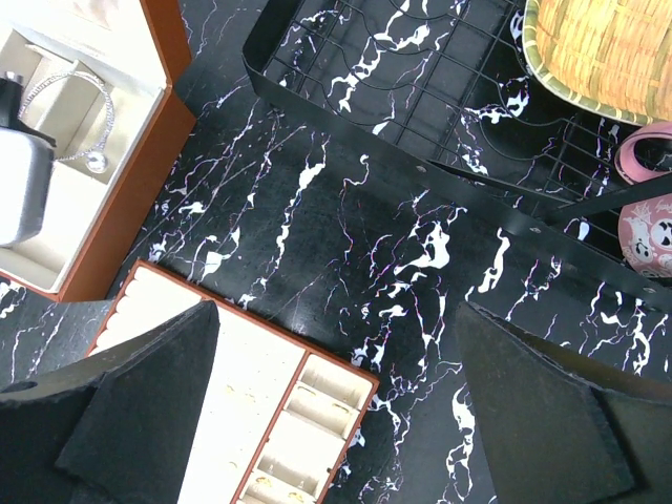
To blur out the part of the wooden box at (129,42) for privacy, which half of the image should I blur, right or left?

left

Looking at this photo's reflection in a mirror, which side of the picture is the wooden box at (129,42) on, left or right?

right

